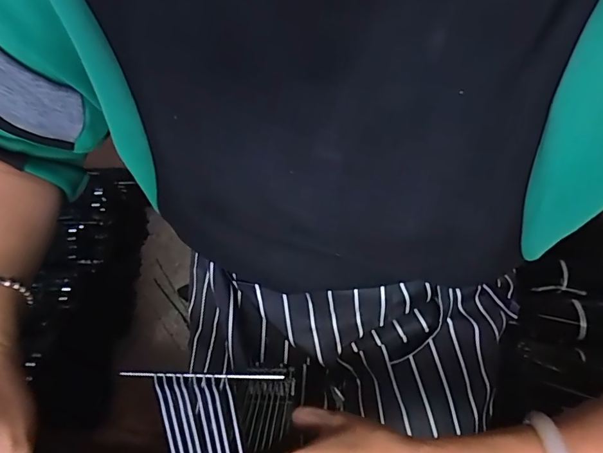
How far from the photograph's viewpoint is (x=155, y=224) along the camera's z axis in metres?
1.238

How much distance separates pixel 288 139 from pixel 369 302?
20.2 centimetres

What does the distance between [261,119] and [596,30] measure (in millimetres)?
170

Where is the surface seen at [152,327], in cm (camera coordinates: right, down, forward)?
(-38.6, 26.3, 112.9)

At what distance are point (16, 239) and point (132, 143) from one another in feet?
0.372

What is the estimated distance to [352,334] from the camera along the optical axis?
1.432 feet

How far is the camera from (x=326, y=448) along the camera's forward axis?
0.253 m

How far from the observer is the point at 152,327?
3.714 feet

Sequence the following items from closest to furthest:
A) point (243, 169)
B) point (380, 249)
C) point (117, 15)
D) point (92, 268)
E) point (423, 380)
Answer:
1. point (117, 15)
2. point (243, 169)
3. point (380, 249)
4. point (423, 380)
5. point (92, 268)

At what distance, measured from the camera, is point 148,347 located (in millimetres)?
1103

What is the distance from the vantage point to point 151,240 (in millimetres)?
1223

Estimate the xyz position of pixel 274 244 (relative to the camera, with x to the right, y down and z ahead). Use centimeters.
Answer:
(-2.2, 1.4, 34.3)

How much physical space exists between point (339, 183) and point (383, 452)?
15.9 cm

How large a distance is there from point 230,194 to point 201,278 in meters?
0.209

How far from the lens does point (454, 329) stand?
0.450 metres

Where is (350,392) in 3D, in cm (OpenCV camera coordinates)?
(5.3, 18.3, 47.9)

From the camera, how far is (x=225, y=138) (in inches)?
11.00

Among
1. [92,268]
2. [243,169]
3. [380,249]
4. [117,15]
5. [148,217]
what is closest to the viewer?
[117,15]

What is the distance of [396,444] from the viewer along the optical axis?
0.811ft

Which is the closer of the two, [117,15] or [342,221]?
[117,15]

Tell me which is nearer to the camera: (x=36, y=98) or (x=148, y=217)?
(x=36, y=98)

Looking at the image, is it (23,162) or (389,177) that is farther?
(23,162)

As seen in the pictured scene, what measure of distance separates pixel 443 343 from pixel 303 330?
14.4 centimetres
